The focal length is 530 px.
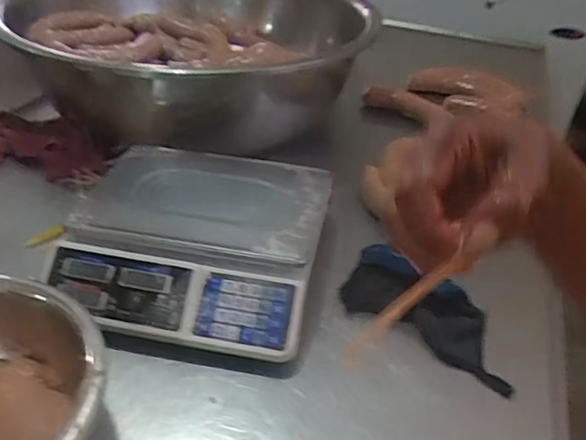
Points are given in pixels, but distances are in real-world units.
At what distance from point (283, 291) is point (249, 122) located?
0.475m

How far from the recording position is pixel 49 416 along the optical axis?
1.804 ft

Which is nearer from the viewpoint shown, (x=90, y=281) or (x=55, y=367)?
(x=55, y=367)

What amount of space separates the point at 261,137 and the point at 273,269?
504 millimetres

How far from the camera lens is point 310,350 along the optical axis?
661 millimetres

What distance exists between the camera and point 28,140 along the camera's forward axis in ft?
3.132

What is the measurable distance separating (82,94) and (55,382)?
558mm

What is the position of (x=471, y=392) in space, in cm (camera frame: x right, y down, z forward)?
(20.9, 20.2, 61.8)

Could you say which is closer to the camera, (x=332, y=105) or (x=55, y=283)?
(x=55, y=283)

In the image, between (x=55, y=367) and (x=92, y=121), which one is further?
(x=92, y=121)

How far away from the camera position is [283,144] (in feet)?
3.804

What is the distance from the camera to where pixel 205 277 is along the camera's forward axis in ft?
2.135

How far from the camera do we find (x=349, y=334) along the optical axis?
68.5 cm

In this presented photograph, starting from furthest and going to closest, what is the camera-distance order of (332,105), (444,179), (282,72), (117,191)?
(332,105) > (282,72) > (117,191) > (444,179)

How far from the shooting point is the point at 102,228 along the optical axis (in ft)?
2.194

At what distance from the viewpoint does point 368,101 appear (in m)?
1.224

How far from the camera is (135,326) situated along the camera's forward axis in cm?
63.3

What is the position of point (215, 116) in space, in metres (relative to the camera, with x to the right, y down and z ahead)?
(-0.142, -0.190, 0.969)

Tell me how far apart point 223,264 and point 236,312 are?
0.062 meters

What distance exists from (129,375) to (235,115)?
52.9 cm

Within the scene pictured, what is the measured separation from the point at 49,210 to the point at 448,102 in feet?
2.767

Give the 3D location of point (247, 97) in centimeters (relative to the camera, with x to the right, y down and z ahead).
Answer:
(-8.0, -21.2, 91.5)

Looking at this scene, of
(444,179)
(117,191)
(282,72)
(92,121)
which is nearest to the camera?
(444,179)
